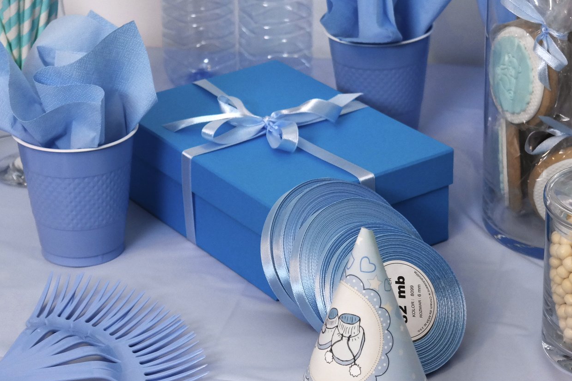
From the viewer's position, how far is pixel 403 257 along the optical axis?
79 centimetres

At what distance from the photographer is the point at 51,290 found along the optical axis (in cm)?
87

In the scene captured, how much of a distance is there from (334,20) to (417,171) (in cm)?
25

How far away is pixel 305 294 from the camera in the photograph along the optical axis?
2.58ft

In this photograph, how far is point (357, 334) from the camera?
657 millimetres

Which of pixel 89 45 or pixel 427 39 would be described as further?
pixel 427 39

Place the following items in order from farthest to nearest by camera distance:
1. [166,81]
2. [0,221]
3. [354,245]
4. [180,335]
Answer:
[166,81], [0,221], [180,335], [354,245]

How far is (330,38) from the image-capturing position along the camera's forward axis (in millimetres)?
1139

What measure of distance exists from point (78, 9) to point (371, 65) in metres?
0.54

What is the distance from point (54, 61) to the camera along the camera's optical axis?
0.92 meters

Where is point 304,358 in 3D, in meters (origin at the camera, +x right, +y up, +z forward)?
(0.01, -0.13, 0.82)

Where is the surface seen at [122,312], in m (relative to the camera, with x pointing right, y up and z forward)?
(-0.13, -0.10, 0.85)

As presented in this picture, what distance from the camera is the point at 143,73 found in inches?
35.1

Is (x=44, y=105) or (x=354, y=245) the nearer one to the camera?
(x=354, y=245)

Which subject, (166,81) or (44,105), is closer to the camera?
(44,105)

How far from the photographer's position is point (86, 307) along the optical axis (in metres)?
0.87

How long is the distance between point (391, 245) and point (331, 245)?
0.05 metres

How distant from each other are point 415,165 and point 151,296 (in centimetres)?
26

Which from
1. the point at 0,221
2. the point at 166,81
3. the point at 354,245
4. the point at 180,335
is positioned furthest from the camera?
the point at 166,81

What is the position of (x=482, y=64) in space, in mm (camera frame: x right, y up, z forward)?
(262, 168, 1385)

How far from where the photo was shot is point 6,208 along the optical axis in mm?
1056

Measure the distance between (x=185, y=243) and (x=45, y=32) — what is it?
9.4 inches

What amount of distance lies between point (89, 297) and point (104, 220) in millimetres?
98
